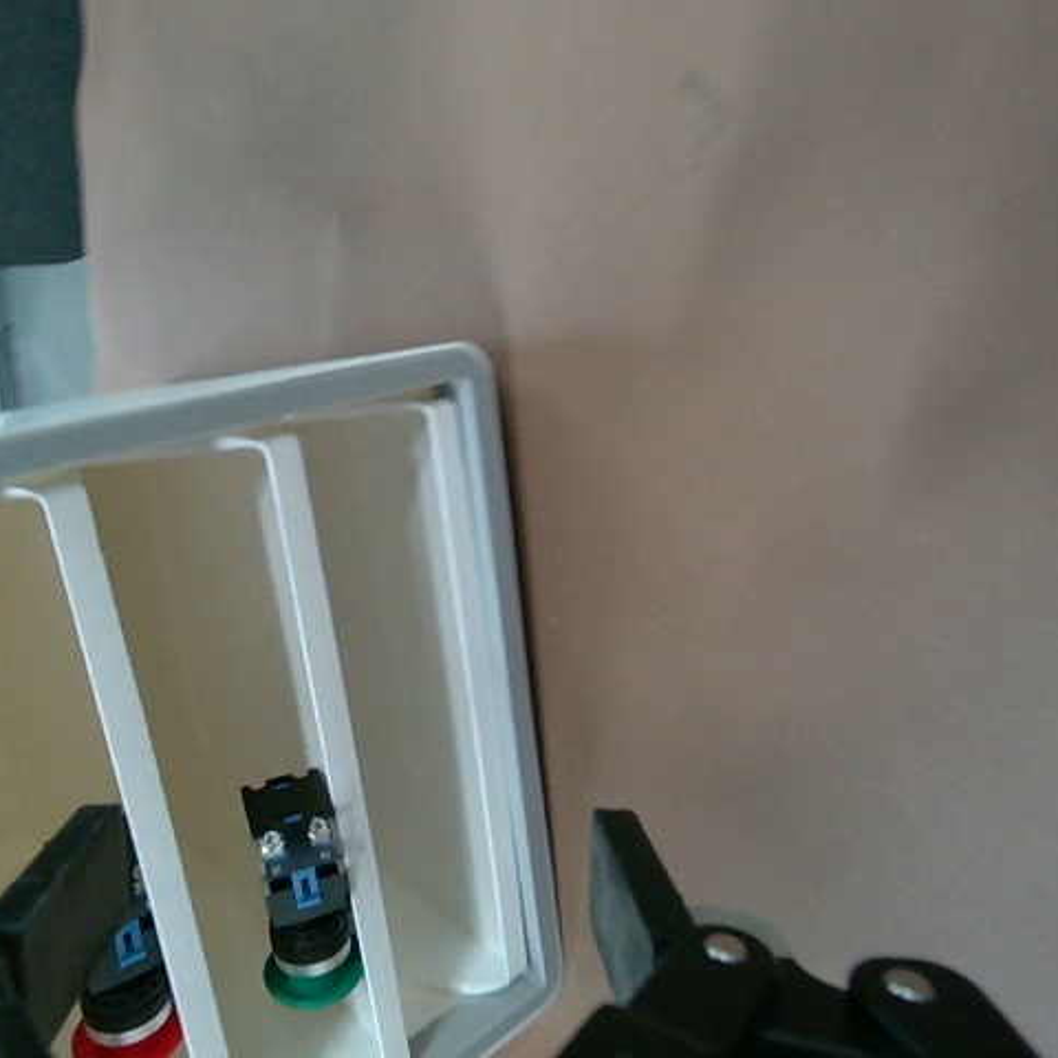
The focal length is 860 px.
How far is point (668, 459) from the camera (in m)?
0.27
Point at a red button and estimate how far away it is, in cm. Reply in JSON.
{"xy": [122, 1017], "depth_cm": 27.8}
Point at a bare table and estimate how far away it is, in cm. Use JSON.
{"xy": [799, 331], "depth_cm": 22.3}
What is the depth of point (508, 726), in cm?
33.8
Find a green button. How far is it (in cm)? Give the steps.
Pixel: (305, 937)
Endpoints: (282, 777), (319, 1007)
Size in the image = sqrt((319 - 282)**2 + (1007 - 777)**2) = 233 px
Actual size ~ 8.3 cm
Distance = focal length * actual size / size in the image = 860 * 8.3 / 233 = 30.6 cm
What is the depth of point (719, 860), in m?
0.29
